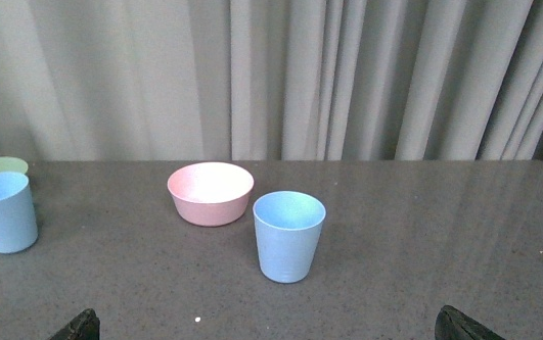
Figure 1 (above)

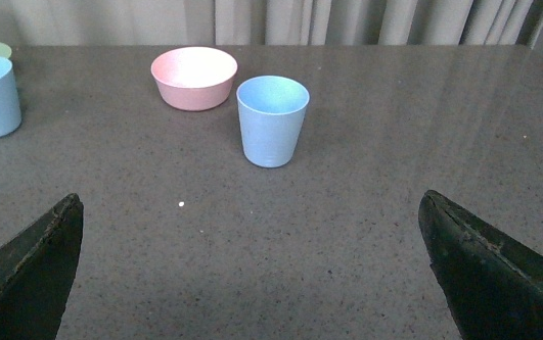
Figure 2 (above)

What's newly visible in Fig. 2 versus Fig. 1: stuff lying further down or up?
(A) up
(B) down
B

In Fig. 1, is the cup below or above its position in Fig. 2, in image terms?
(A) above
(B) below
B

